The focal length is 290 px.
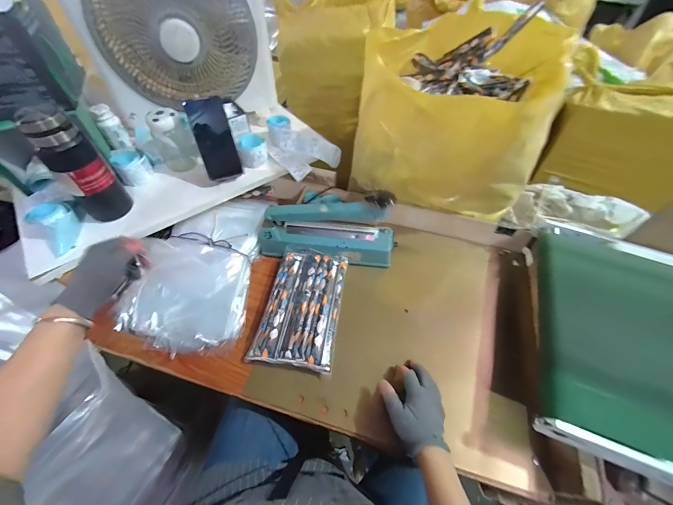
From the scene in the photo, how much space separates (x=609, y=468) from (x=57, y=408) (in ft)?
3.22

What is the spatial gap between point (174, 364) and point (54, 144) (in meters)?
0.43

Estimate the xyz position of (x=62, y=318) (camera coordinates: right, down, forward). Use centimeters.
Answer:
(-35.2, 8.5, 37.7)

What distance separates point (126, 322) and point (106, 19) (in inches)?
24.45

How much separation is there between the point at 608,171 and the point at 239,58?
47.77 inches

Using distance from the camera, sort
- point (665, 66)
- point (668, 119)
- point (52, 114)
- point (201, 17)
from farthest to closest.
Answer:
point (665, 66) → point (668, 119) → point (201, 17) → point (52, 114)

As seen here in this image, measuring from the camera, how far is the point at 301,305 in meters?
0.59

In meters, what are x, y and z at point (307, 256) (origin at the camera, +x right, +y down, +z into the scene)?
(-0.067, 0.008, 0.667)

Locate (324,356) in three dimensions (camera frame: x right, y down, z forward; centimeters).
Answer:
(-2.2, 19.1, 54.1)

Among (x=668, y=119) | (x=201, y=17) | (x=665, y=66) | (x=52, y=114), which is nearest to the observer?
(x=52, y=114)

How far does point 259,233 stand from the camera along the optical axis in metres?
0.67

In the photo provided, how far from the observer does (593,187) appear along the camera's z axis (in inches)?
41.50

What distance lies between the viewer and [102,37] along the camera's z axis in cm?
61.8

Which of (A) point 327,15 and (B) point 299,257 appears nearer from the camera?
(B) point 299,257

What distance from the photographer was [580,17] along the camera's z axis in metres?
1.17

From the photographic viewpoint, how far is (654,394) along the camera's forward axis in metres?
0.53

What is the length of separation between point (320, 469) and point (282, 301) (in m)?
0.29

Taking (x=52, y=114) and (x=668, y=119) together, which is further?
(x=668, y=119)

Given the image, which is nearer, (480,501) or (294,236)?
(294,236)

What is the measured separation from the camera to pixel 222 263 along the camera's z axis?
623 millimetres

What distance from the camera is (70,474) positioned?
539 mm

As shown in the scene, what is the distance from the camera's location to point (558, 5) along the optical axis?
3.831 feet

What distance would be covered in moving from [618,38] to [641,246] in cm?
100.3
